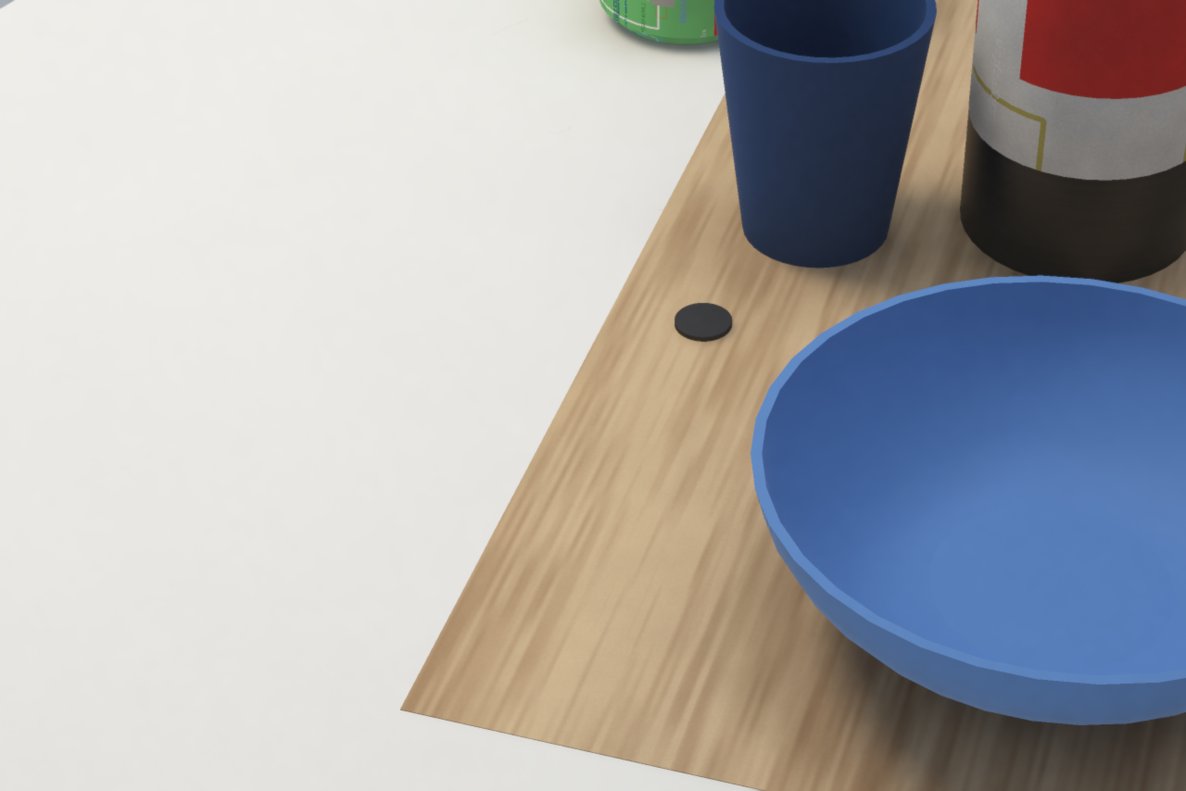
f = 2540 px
Is the cup @ [821, 119] in excess of 47 centimetres from the lens? Format: JSON
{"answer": true}
Say whether the coin @ [703, 321] is located less than 40 centimetres from the camera that shot this. Format: JSON
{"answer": false}
How far is the bowl @ [994, 492] from me, looking through this camera? Give it in centimeters. Format: JSON
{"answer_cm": 72.1}
Range to the point at [1179, 194]? Give it in centimeters. Format: JSON
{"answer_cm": 79.6}
Going by depth from the camera, is the point at [1046, 585] the nearer one relative to the point at [922, 168]? Format: JSON
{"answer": true}
For this photo, is the point at [885, 502] or the point at [192, 2] closer to the camera? Format: JSON
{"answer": "point at [885, 502]"}
